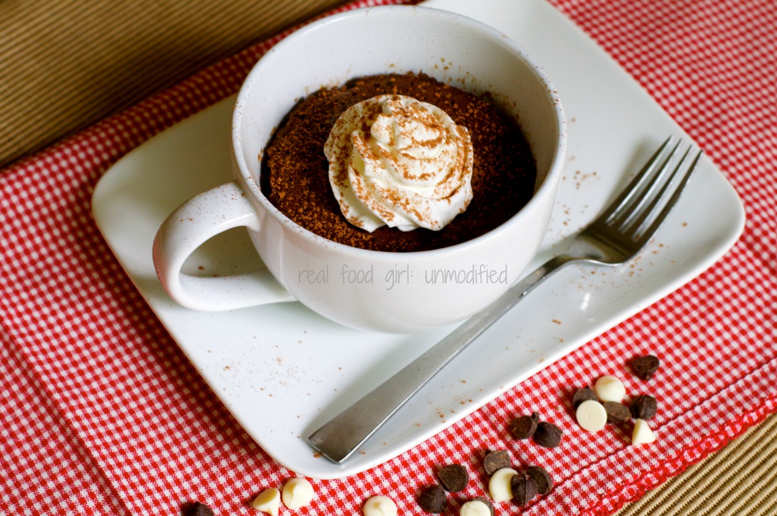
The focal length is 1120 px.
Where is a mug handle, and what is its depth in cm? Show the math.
Position in the image: (197, 234)
Opposite edges: (187, 201), (236, 307)
Span in the image = sqrt((236 - 187)**2 + (307 - 201)**2) = 117 px
True span ~ 3.8 cm
Depth = focal length * true span / span in the image = 1120 * 3.8 / 117 = 36.4 cm
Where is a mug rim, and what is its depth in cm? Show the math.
Position in the image: (405, 255)
Opposite edges: (230, 138), (564, 129)
Span in the image = sqrt((564 - 230)**2 + (138 - 129)**2) = 334 px
True span ~ 11.1 cm
Depth = focal length * true span / span in the image = 1120 * 11.1 / 334 = 37.2 cm
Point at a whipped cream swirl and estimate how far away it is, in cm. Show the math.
Position in the image: (399, 165)
Opposite edges: (327, 140), (471, 188)
Span in the image = sqrt((471 - 327)**2 + (188 - 140)**2) = 152 px
True span ~ 5.3 cm
Depth = focal length * true span / span in the image = 1120 * 5.3 / 152 = 39.1 cm
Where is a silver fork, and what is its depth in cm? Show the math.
Position in the image: (584, 248)
Opposite edges: (320, 450), (699, 155)
Span in the image = sqrt((699 - 320)**2 + (450 - 155)**2) = 480 px
True span ~ 18.0 cm
Depth = focal length * true span / span in the image = 1120 * 18.0 / 480 = 42.0 cm
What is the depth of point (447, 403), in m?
0.389
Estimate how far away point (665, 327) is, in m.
0.435
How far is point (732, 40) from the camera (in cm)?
52.6
